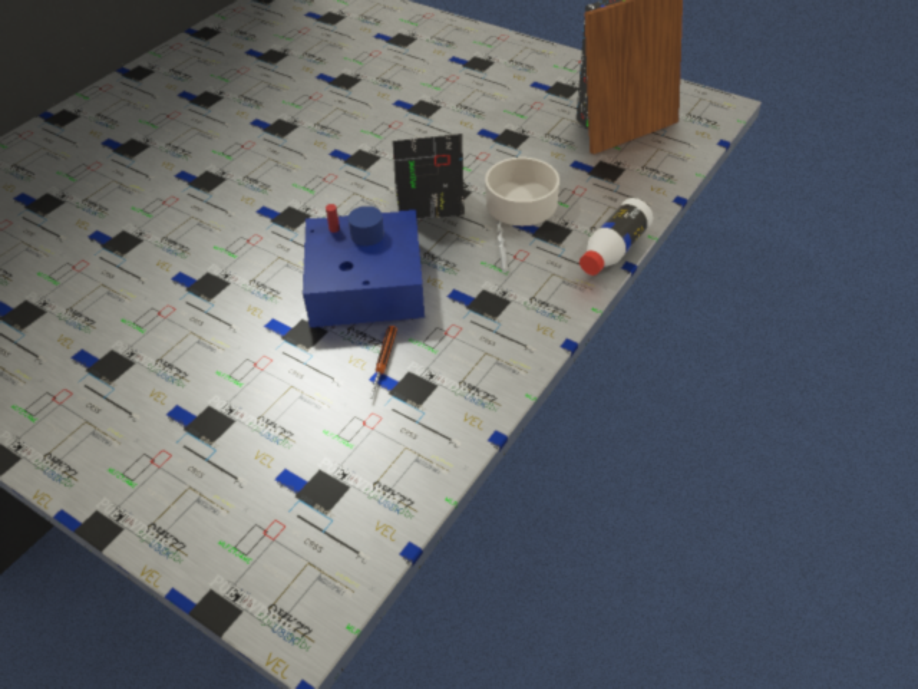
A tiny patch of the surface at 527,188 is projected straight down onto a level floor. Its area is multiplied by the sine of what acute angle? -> about 88°
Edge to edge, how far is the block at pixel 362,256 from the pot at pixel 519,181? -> about 116 mm
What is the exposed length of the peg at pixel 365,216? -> about 30 mm
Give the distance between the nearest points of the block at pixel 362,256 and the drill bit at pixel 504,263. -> about 106 mm
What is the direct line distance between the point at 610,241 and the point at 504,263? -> about 140 mm
